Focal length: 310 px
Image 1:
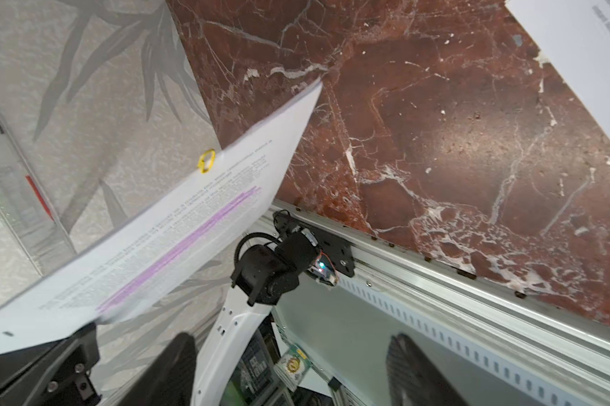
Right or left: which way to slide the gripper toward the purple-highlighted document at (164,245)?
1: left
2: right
1: left
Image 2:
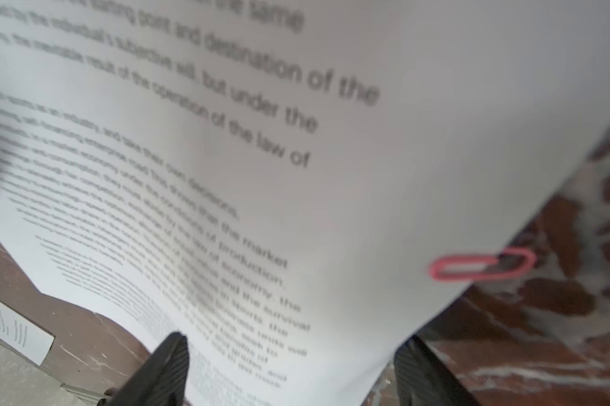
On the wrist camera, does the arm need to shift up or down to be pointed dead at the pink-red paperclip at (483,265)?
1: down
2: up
2: up
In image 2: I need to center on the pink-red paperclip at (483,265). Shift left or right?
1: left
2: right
2: right
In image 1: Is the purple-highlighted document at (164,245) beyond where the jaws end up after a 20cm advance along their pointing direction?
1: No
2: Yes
1: No
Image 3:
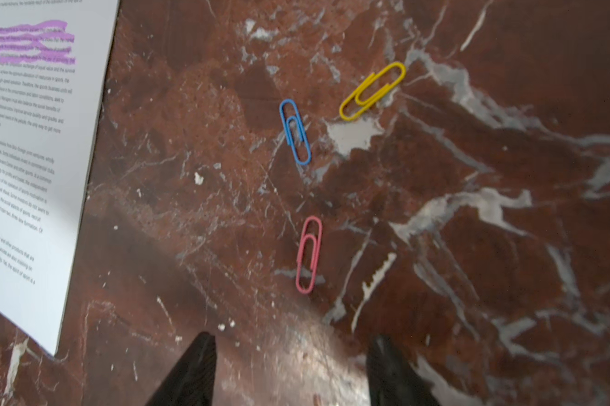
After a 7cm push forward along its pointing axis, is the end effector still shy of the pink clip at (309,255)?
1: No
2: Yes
1: No
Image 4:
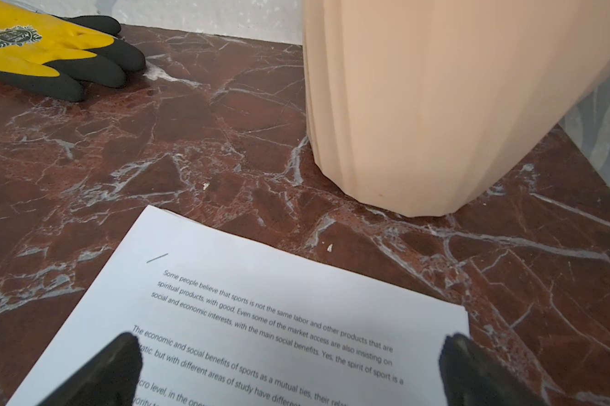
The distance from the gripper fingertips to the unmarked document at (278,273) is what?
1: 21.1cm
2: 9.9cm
2: 9.9cm
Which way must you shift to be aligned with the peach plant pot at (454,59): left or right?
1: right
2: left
1: right
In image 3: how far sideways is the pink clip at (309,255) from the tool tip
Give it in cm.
right by 0.7cm
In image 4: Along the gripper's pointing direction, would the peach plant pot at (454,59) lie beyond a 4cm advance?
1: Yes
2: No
1: Yes
